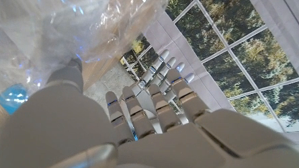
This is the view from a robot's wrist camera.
**Question:** What's the spatial distance between the surface at <295, 1> and the surface at <103, 64>?
**Answer:** Straight line: 602 mm.

**Question:** How much distance separates the camera from the wrap at <11, 98>?
**Answer:** Roughly 183 mm.

**Question:** What's the camera's distance to the surface at <184, 9>?
**Answer:** That's 618 mm.

**Question:** What's the distance to the surface at <277, 105> from the camera position?
**Answer:** The camera is 630 mm from the surface at <277, 105>.

**Question:** How far away from the viewer does the surface at <295, 1> sit?
**Answer:** Close to 470 mm.

**Question:** Estimate how far from the lens the surface at <227, 18> is.
**Answer:** 564 mm.

**Question:** What's the length of the vector from the wrap at <11, 98> to the surface at <277, 105>?
**Answer:** roughly 804 mm

**Question:** The surface at <227, 18> is how far from the surface at <182, 40>?
**Answer:** Just about 173 mm.

